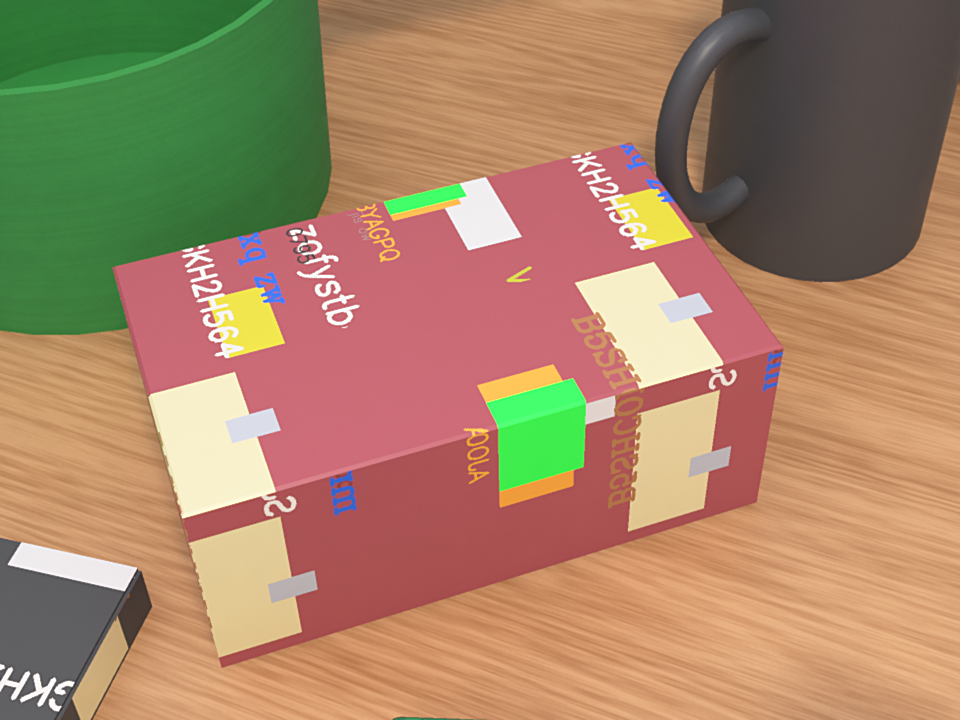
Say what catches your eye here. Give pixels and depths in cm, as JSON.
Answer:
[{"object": "box", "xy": [445, 393], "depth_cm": 36.2}]

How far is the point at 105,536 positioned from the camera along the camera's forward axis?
41.3 centimetres

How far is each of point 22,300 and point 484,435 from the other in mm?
186

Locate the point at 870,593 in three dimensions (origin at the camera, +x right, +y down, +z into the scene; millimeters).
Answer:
(106, 63, 393)

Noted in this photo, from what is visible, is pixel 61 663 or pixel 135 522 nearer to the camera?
pixel 61 663

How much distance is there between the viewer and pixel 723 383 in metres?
0.373

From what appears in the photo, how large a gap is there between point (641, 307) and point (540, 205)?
0.051 meters

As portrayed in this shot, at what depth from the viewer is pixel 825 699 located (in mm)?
370

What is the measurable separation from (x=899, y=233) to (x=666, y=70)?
0.138 m

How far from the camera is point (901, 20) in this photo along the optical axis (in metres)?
0.413

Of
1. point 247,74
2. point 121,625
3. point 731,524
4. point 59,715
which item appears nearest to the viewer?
point 59,715

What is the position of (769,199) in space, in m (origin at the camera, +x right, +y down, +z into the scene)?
(0.094, -0.052, 0.467)

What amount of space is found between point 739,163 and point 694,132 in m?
0.079

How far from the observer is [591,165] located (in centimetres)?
42.7

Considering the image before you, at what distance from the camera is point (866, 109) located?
0.434 meters

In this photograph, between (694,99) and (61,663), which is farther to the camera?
(694,99)

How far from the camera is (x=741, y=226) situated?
0.483 metres

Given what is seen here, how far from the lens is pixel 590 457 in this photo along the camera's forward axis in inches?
14.73
